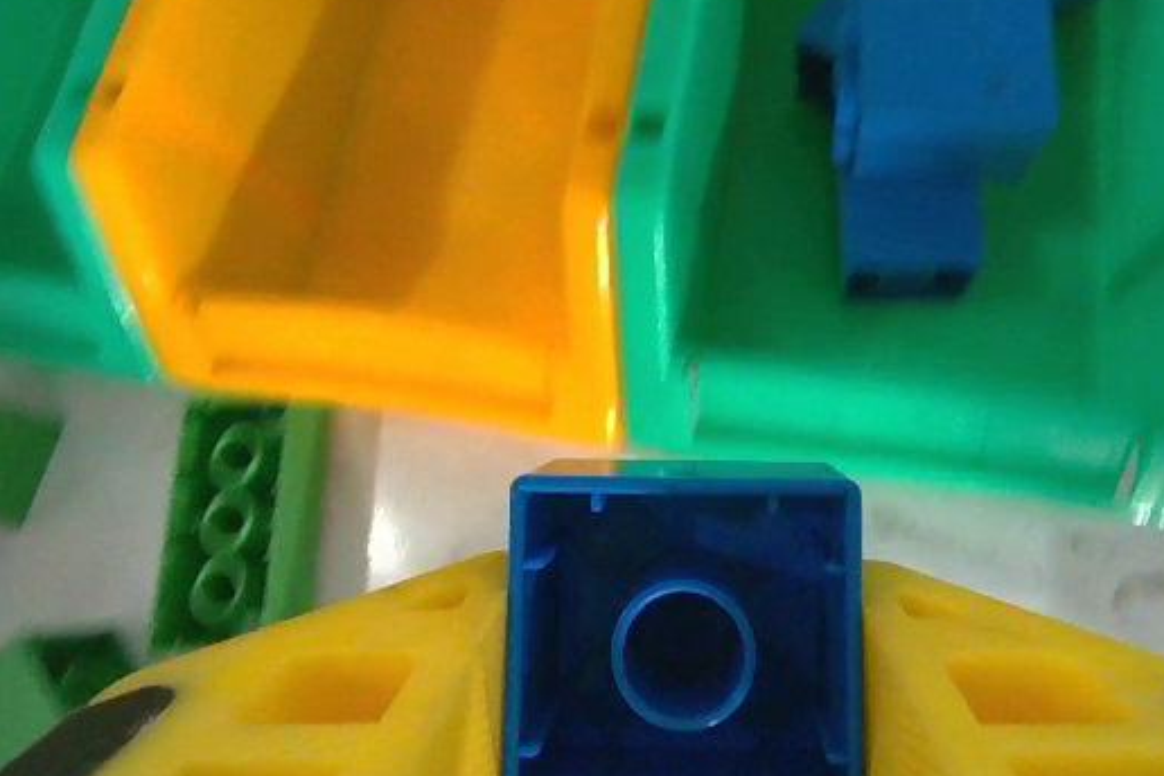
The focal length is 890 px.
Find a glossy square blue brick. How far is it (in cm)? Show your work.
Location: (910, 231)
Edges: (842, 239), (982, 239)
Apparent size = 982 - 842 = 140 px
Actual size ≈ 3.1 cm
Distance = focal length × actual size / apparent size = 890 × 3.1 / 140 = 19.7 cm
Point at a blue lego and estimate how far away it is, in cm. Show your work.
Location: (684, 650)
Edges: (510, 629), (860, 629)
Apparent size = 860 - 510 = 350 px
Actual size ≈ 3.1 cm
Distance = focal length × actual size / apparent size = 890 × 3.1 / 350 = 7.9 cm
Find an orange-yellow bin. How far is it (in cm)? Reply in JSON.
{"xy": [348, 143], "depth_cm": 27.0}
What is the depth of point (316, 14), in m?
0.25
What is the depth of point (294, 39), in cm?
24.4
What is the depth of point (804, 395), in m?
0.18
